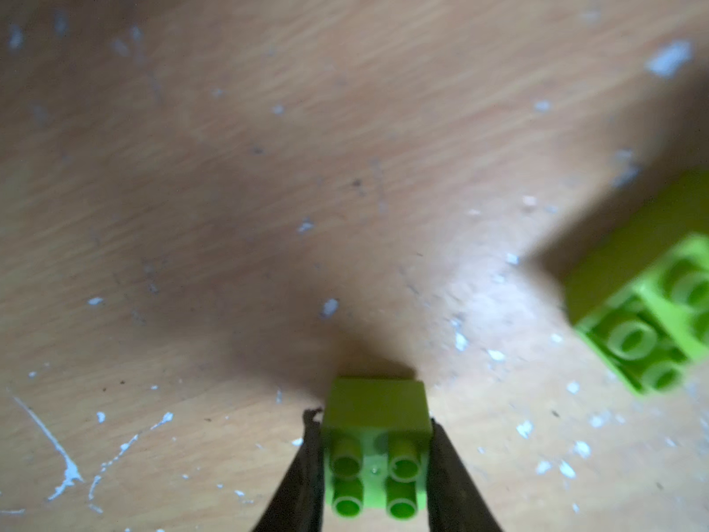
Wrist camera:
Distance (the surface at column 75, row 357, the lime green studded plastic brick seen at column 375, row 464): 4.1 inches
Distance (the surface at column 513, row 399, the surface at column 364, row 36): 4.4 inches
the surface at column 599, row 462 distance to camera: 4.4 inches
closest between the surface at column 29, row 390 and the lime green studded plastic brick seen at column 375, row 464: the lime green studded plastic brick seen at column 375, row 464
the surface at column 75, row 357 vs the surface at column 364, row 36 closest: the surface at column 364, row 36
